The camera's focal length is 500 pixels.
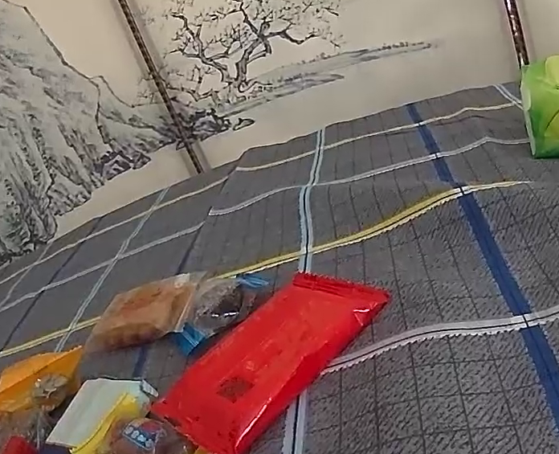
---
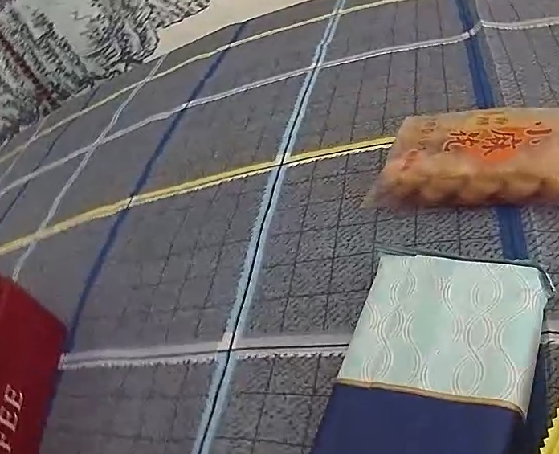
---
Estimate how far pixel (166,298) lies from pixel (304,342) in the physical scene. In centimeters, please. ~8.0 centimetres.
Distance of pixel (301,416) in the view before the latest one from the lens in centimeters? ~19.2 centimetres.
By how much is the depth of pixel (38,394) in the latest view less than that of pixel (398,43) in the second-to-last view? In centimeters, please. 42.3 centimetres.
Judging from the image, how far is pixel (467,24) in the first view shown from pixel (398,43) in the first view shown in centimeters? ~9.6 centimetres.
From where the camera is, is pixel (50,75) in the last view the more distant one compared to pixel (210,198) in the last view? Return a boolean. True
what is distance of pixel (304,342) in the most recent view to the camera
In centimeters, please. ~16.6 centimetres.
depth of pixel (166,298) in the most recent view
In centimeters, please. ~21.8 centimetres.
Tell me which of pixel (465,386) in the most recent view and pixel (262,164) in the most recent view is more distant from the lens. Pixel (262,164) in the most recent view.
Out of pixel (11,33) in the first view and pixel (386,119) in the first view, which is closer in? Pixel (386,119) in the first view.
